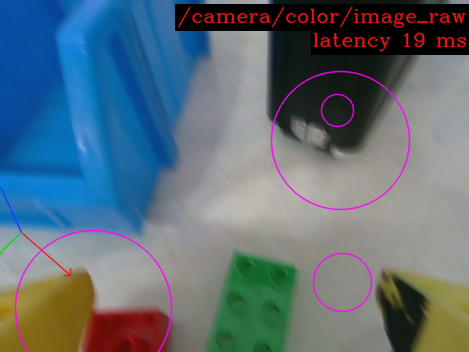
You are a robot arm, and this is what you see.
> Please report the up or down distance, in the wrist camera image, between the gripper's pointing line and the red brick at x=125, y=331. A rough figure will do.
A correction of 53 millimetres down.
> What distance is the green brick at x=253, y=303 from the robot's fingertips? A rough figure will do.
Something like 43 millimetres.
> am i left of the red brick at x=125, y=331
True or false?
False.
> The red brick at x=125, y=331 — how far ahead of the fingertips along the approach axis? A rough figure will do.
21 millimetres along the approach axis.
